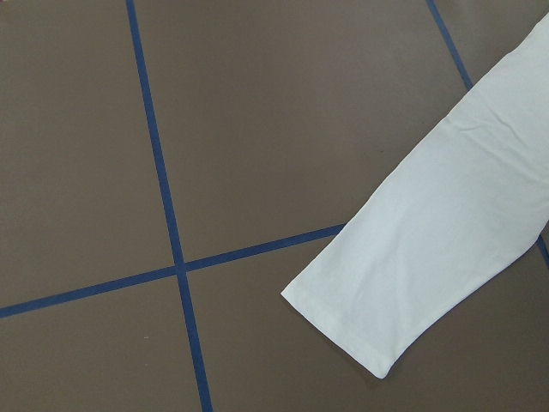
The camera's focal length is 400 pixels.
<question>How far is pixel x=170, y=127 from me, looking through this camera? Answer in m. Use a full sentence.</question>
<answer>The estimated depth of pixel x=170, y=127 from the camera is 0.470 metres.</answer>
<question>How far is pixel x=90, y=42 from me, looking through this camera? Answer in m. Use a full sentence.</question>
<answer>The estimated depth of pixel x=90, y=42 from the camera is 0.498 metres.</answer>
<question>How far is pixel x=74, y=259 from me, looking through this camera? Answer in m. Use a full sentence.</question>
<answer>The estimated depth of pixel x=74, y=259 from the camera is 0.418 metres.</answer>
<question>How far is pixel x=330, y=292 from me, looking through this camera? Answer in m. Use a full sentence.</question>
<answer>The estimated depth of pixel x=330, y=292 from the camera is 0.422 metres.</answer>
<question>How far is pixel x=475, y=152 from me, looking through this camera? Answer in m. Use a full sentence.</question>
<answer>The estimated depth of pixel x=475, y=152 from the camera is 0.483 metres.</answer>
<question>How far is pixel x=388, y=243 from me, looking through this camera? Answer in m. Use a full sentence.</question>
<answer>The estimated depth of pixel x=388, y=243 from the camera is 0.442 metres.</answer>
